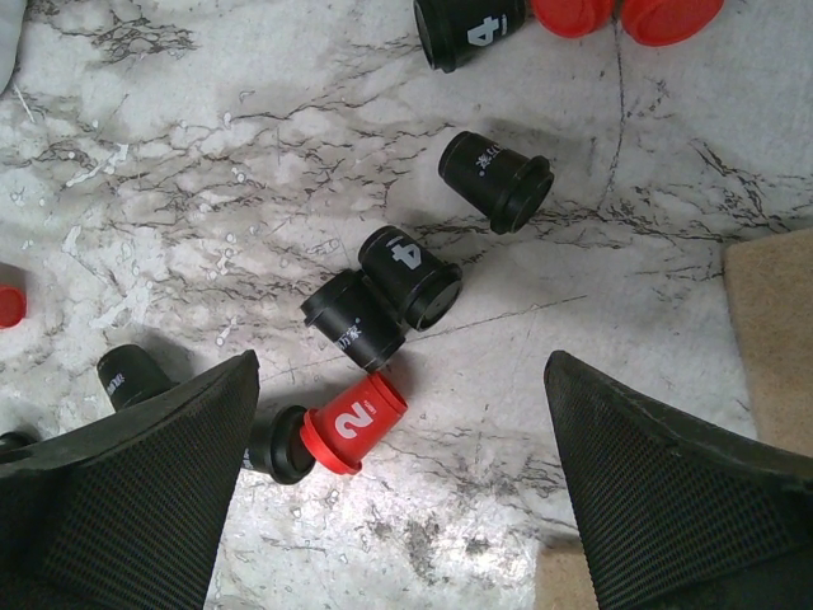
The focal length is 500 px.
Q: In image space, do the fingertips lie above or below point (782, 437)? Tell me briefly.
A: The fingertips appear above point (782, 437) in the camera image.
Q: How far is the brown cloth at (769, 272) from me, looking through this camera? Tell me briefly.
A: Around 7.8 inches.
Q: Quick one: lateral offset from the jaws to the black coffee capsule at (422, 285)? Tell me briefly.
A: Around 0.4 inches right.
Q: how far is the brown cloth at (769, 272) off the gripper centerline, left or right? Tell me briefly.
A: Estimate: 5.9 inches right.
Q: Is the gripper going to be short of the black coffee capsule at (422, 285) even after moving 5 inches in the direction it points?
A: No
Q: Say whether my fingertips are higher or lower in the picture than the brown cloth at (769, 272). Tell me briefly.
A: In the picture, the fingertips appear lower than the brown cloth at (769, 272).
